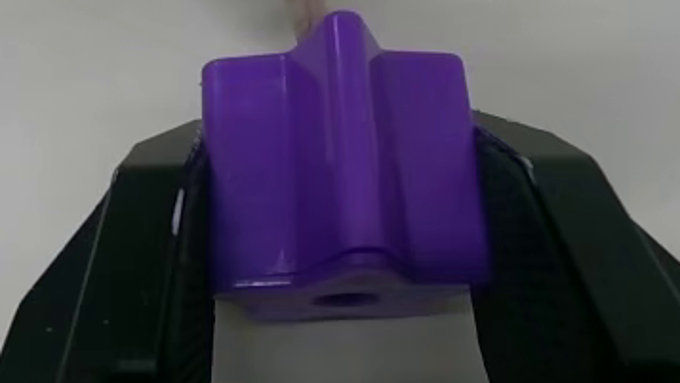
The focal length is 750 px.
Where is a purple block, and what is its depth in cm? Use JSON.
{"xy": [336, 138], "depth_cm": 7.6}
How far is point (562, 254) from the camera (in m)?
0.064
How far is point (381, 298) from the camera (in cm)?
8.4
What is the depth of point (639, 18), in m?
0.114
